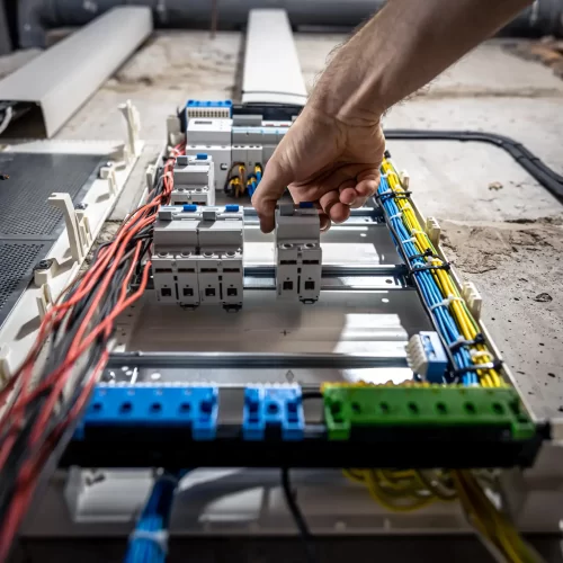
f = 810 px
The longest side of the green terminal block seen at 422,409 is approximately 11.7 centimetres.
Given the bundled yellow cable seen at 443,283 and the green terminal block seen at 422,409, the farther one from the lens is the bundled yellow cable.
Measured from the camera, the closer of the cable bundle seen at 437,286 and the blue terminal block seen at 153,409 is the blue terminal block.
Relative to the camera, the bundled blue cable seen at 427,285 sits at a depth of 59.8 centimetres.
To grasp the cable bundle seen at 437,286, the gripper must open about 2.4 centimetres.
